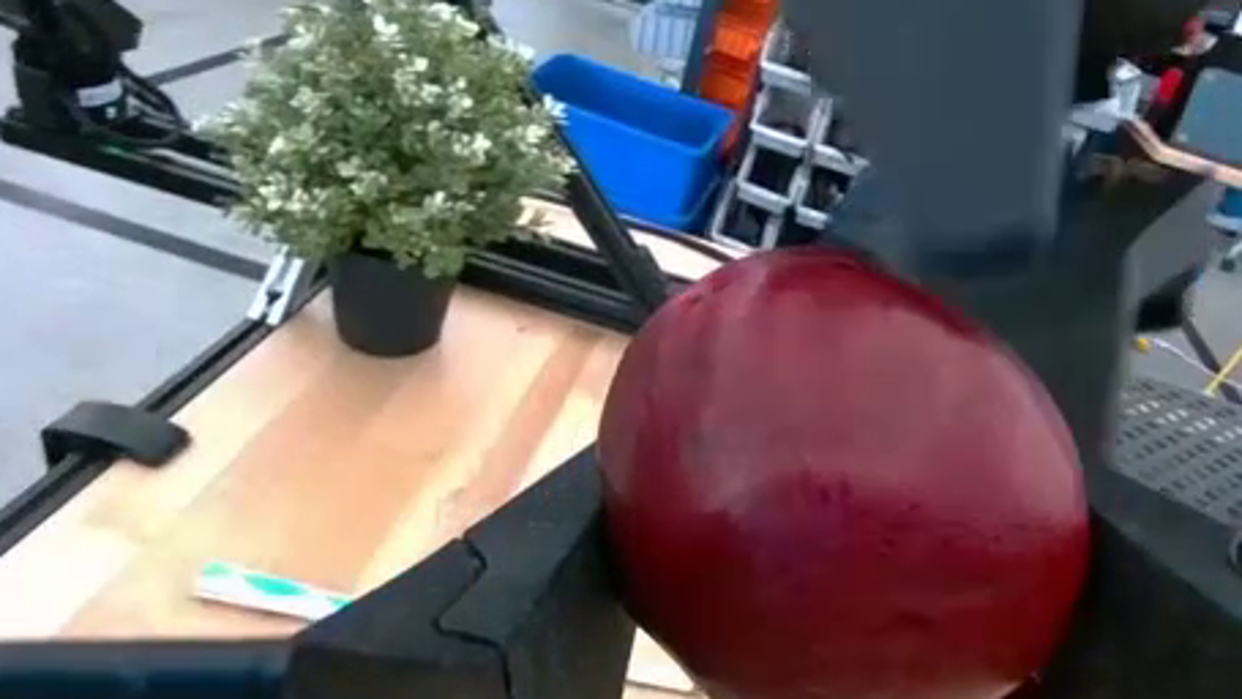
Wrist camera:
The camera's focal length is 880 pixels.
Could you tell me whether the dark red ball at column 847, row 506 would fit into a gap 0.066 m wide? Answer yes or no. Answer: Yes
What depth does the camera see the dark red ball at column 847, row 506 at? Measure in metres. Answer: 0.068 m
